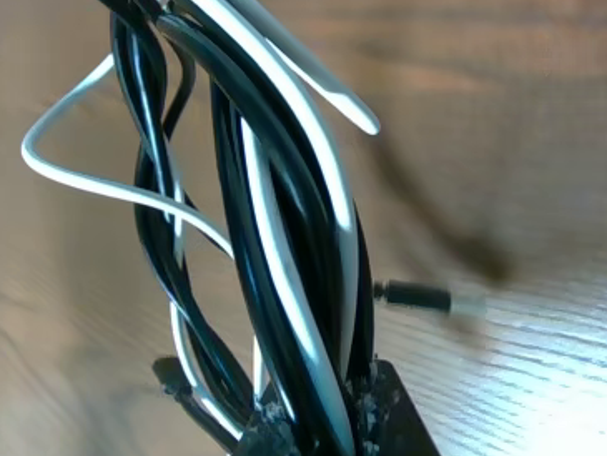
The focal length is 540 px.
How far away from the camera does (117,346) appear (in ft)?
1.305

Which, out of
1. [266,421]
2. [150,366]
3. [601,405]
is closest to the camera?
[266,421]

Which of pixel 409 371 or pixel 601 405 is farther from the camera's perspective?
pixel 409 371

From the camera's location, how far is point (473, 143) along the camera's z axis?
0.634 ft

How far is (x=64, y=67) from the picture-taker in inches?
17.83

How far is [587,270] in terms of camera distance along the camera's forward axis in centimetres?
16.6

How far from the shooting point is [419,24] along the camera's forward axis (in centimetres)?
20.7

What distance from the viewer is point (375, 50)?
22.4cm

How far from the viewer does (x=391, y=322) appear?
221mm

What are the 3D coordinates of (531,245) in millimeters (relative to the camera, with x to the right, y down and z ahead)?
(77, 6, 179)

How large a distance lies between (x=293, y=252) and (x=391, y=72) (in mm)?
151

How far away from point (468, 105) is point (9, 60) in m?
0.519

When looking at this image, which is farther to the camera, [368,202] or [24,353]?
[24,353]

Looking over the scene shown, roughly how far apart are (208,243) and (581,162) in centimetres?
20.4

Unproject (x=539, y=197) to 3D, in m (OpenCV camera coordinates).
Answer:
(0.079, -0.010, 0.176)

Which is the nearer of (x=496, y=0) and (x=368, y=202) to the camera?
(x=496, y=0)

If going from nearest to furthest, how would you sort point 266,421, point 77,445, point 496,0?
point 266,421, point 496,0, point 77,445

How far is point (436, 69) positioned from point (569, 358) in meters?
0.113

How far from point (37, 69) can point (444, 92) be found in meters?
0.427

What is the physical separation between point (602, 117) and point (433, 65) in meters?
0.066

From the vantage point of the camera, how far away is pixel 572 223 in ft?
0.555

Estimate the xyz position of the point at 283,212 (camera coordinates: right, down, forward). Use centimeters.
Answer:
(-0.3, -0.3, 8.8)

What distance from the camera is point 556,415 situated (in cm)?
17.4
